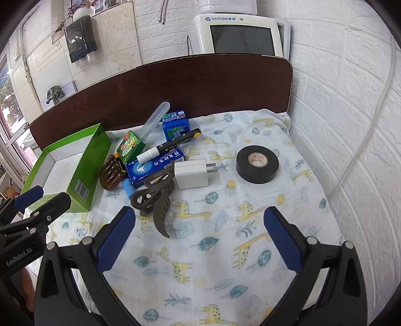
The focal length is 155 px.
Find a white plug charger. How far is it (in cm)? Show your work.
Location: (194, 174)
Edge pixels: (174, 176), (216, 170)
Size in the image = sqrt((216 - 174)^2 + (176 - 170)^2) = 42 px
True size: about 6.2 cm
Distance from the camera = focal length * true size / size in the image = 155 * 6.2 / 42 = 22.9 cm
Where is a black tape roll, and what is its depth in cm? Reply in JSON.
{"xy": [257, 164], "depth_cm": 24.8}
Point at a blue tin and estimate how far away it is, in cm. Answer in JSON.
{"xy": [176, 125], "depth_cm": 29.1}
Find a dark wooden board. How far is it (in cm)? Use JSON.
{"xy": [175, 85], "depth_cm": 29.1}
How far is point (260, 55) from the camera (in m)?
0.245
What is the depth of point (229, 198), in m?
0.225
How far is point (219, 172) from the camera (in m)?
0.261
